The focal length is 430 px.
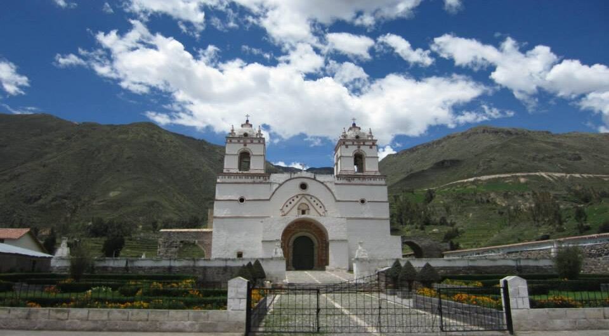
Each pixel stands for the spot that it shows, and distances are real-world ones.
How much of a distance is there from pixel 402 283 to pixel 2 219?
73.6 meters

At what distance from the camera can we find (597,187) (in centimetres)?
7244

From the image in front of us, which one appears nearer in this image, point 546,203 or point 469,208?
point 546,203

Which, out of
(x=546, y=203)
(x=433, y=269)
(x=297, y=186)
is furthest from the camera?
(x=546, y=203)

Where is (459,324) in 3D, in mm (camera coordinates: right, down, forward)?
(3579, 3622, 9828)

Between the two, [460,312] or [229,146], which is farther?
[229,146]

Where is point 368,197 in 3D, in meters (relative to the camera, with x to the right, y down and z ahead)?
(4.49, 2.08, 29.97)

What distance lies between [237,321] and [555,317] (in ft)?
23.3

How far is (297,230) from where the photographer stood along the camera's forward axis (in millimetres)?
28641

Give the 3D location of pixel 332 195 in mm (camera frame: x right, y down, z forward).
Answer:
(1917, 1917, 29594)

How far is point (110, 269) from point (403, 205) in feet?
177

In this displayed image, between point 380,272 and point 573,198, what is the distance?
190 feet

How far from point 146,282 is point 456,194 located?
69113 mm

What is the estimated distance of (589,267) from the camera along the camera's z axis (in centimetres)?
2197

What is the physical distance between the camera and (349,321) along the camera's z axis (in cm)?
1048

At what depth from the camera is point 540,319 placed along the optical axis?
949 centimetres

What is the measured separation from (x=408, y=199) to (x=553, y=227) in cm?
3491

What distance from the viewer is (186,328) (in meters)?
9.24

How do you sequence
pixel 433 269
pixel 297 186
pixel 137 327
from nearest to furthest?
pixel 137 327 → pixel 433 269 → pixel 297 186

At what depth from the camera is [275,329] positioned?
9422 millimetres

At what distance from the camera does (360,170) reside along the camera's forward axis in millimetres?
31828

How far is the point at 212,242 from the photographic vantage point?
1104 inches

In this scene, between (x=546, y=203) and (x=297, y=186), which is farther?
(x=546, y=203)
